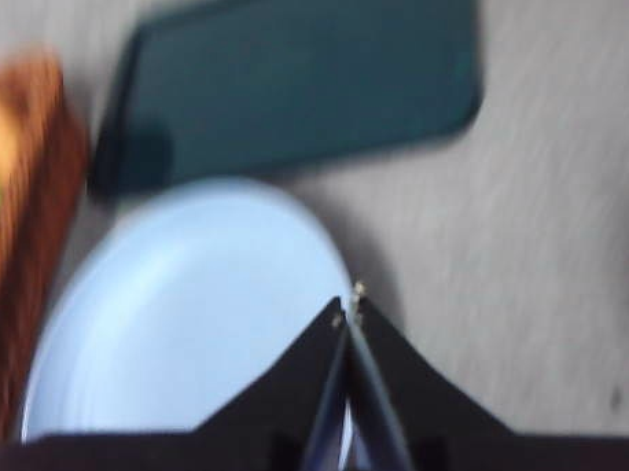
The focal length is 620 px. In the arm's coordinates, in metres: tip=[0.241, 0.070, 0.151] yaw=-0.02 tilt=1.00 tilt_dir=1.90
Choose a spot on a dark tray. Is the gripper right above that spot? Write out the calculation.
Dark tray: at (312, 70)
Where the gripper would land: (523, 450)
Gap right in the image: about -0.090 m
Gap up in the image: about 0.209 m
Image right, in the arm's axes = (cos(yaw), sin(yaw)) = (cos(-0.02), sin(-0.02)) = (1.000, -0.020)
Image up, in the arm's axes = (-sin(yaw), cos(yaw)) = (0.020, 1.000)
Move = gap right * image right + gap up * image up = -0.090 * (1.000, -0.020) + 0.209 * (0.020, 1.000) = (-0.086, 0.211) m
New position = tip + move = (0.241, 0.070) + (-0.086, 0.211) = (0.155, 0.281) m
Distance to move = sqrt((-0.086)^2 + 0.211^2) = 0.228 m
Lined up (within 0.02 m)? 0.228 >= 0.02, so no
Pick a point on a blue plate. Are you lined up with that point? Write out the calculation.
Blue plate: at (194, 304)
Where the gripper would land: (523, 450)
Gap right in the image: about -0.169 m
Gap up in the image: about 0.085 m
Image right, in the arm's axes = (cos(yaw), sin(yaw)) = (cos(-0.02), sin(-0.02)) = (1.000, -0.020)
Image up, in the arm's axes = (-sin(yaw), cos(yaw)) = (0.020, 1.000)
Move = gap right * image right + gap up * image up = -0.169 * (1.000, -0.020) + 0.085 * (0.020, 1.000) = (-0.167, 0.088) m
New position = tip + move = (0.241, 0.070) + (-0.167, 0.088) = (0.074, 0.158) m
Distance to move = sqrt((-0.167)^2 + 0.088^2) = 0.189 m
Lined up (within 0.02 m)? 0.189 >= 0.02, so no
